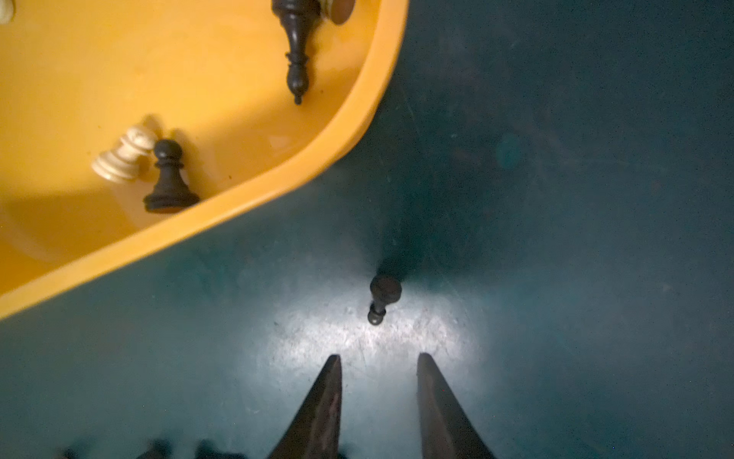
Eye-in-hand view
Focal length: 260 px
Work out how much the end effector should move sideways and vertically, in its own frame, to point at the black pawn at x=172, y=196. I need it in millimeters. 93 millimeters left and 46 millimeters up
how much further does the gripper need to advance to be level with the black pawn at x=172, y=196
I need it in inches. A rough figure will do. 2 inches
